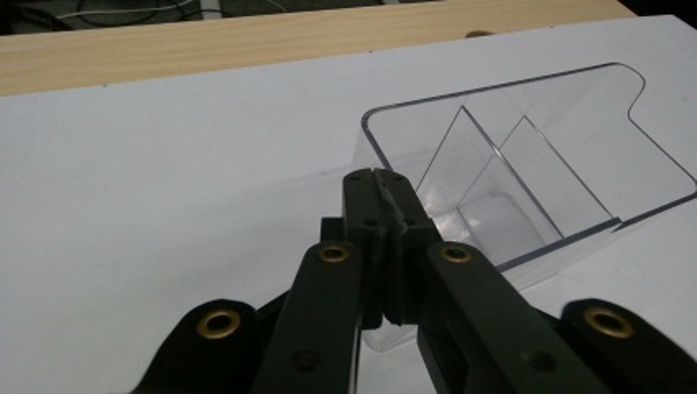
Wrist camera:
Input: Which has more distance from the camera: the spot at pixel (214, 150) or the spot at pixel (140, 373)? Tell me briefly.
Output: Probably the spot at pixel (214, 150).
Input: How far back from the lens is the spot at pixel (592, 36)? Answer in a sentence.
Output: It's roughly 14.3 inches from the lens.
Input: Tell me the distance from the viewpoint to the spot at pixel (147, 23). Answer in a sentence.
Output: Its depth is about 51.8 inches.
